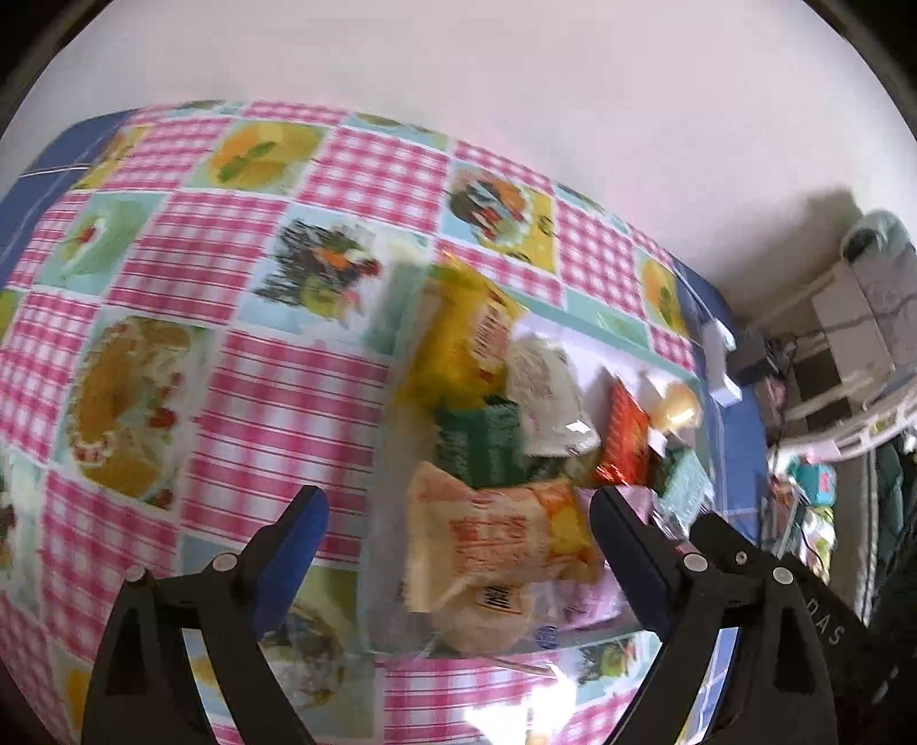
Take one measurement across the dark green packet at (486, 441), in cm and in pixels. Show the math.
Actual span ≈ 4.4 cm
Opposite edges: (436, 447), (521, 438)
Span in pixels = √((521 - 436)² + (447 - 438)²) = 85 px
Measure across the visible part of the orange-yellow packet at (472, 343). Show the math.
Actual span ≈ 4.6 cm
Opposite edges: (427, 328), (505, 354)
Span in pixels = √((505 - 427)² + (354 - 328)²) = 82 px
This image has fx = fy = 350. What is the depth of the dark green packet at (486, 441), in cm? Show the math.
Depth = focal length × actual span / span in pixels = 350 × 4.4 / 85 = 18.1 cm
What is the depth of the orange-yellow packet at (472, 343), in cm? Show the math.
Depth = focal length × actual span / span in pixels = 350 × 4.6 / 82 = 19.6 cm
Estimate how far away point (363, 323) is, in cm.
21.9
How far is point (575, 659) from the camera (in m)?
0.187
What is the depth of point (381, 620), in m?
0.138
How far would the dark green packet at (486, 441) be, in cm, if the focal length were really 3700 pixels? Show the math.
Depth = focal length × actual span / span in pixels = 3700 × 4.4 / 85 = 191.5 cm
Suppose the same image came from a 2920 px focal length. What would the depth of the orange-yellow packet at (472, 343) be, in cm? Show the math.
Depth = focal length × actual span / span in pixels = 2920 × 4.6 / 82 = 163.8 cm
